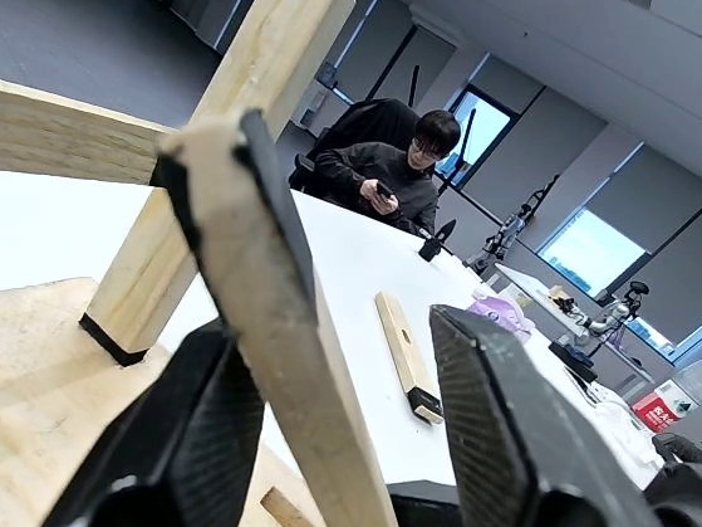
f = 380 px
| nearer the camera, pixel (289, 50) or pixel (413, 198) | Pixel (289, 50). |
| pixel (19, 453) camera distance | 14 cm. |
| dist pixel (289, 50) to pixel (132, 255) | 13 cm. |
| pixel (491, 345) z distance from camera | 7 cm. |
